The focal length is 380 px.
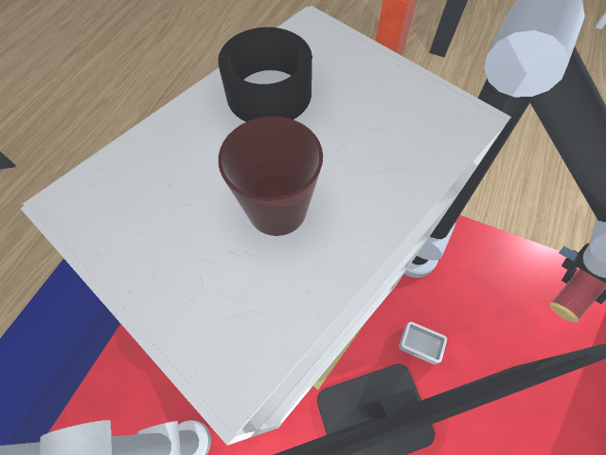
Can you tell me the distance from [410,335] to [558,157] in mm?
1587

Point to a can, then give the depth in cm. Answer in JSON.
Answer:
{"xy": [578, 296], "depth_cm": 70.9}

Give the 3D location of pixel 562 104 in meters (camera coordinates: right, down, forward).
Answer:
(0.298, -0.140, 0.430)

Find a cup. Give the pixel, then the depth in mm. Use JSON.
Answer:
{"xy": [272, 172], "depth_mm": 352}

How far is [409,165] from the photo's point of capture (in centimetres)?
38.3

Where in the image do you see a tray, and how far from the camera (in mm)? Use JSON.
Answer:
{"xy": [422, 343], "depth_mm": 883}

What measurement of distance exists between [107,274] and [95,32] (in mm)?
2662

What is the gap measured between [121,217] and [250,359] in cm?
18.3

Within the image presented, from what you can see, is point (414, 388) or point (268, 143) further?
point (414, 388)

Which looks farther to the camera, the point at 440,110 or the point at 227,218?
the point at 440,110

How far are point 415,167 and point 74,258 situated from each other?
33.5cm

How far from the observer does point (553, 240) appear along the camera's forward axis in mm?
1706

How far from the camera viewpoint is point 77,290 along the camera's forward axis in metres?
0.90

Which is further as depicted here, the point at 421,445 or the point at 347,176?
the point at 421,445

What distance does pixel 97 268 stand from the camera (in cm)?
33.3

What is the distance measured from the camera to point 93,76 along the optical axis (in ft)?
7.20

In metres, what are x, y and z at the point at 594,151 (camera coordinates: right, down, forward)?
(0.344, -0.090, 0.444)

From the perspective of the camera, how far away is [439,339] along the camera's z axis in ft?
2.90

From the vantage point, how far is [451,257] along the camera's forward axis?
0.98 m

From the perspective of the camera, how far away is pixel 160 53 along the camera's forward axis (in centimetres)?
228.2
